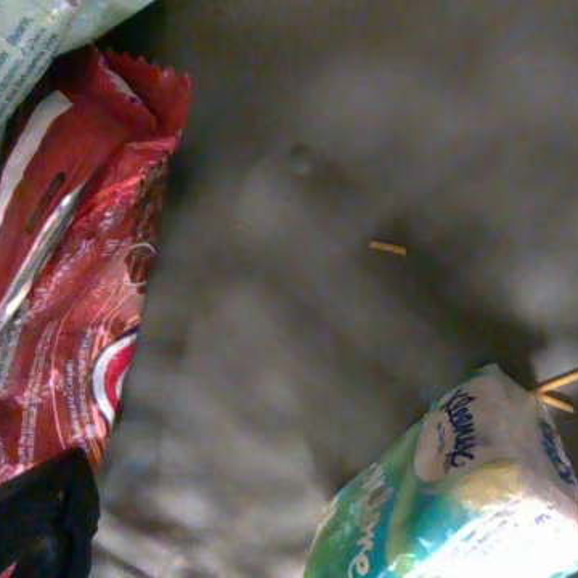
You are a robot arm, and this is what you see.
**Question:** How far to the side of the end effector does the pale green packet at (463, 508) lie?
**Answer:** right 2.3 centimetres

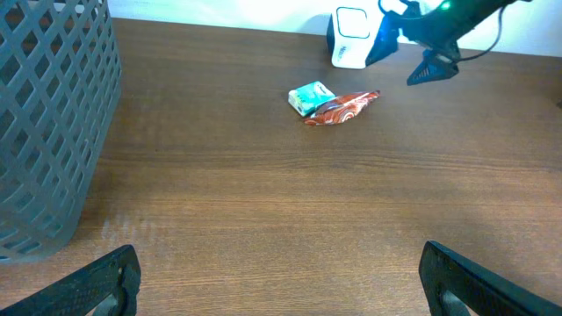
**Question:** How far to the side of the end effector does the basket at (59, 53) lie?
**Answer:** left 21.9 centimetres

